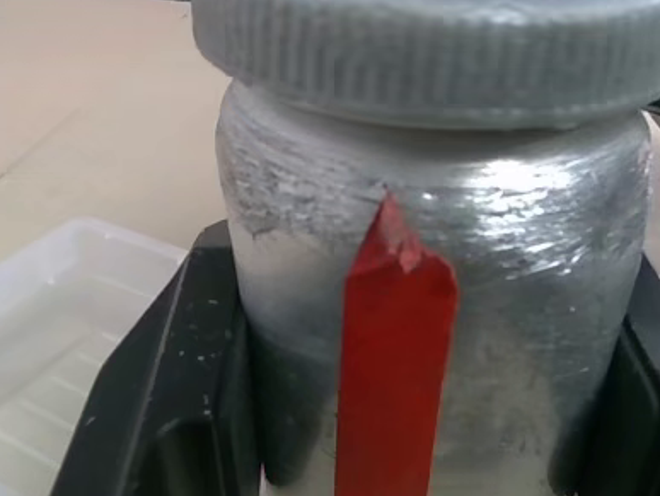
[request] Is the jar at x=471, y=236 less than 4 centimetres away from where the picture was taken? Yes or no?
[reply] no
[request] Camera-to-point x=464, y=435 range in centimetres? Spell it out.
[reply] seven centimetres
[request] From where this photo was taken, how far away is point x=326, y=94 in centimetres? Spell it out.
[reply] five centimetres
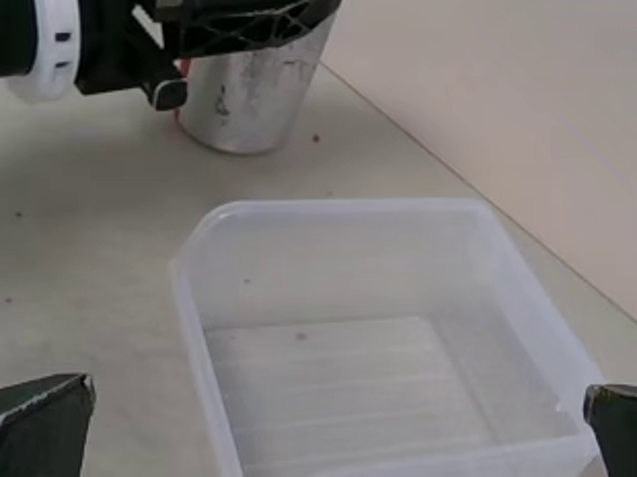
[request] Is the jar at x=251, y=93 less than 83 centimetres away from where the picture was taken? Yes or no?
[reply] yes
[request] Camera-to-point x=301, y=461 range in centimetres? Spell it out.
[reply] twenty-four centimetres
[request] From where this photo was taken, how far away is point x=179, y=44 in centimetres? Spell it out.
[reply] twenty-seven centimetres
